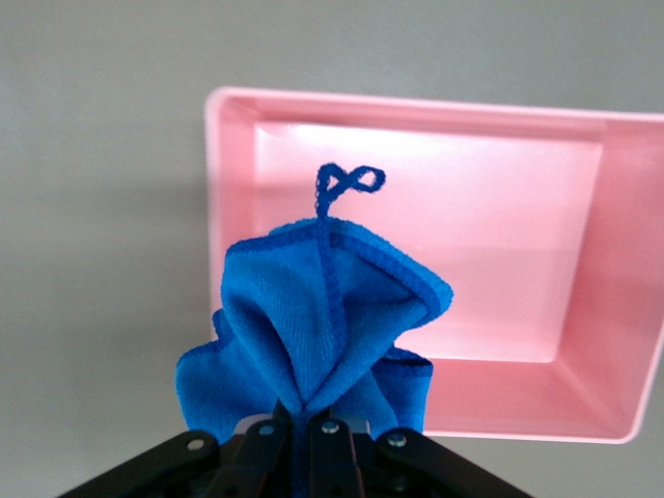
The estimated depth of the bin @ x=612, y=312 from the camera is 32.5 centimeters.
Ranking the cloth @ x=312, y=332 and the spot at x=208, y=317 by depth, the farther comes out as the spot at x=208, y=317.
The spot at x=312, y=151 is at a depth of 34.0 centimeters.
